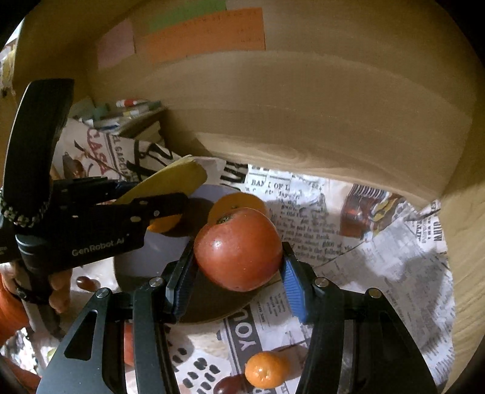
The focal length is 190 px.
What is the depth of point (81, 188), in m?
0.122
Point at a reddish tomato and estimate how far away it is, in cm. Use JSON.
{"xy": [238, 252], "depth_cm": 8.7}
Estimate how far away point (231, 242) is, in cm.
8.9
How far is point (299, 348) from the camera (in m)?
0.127
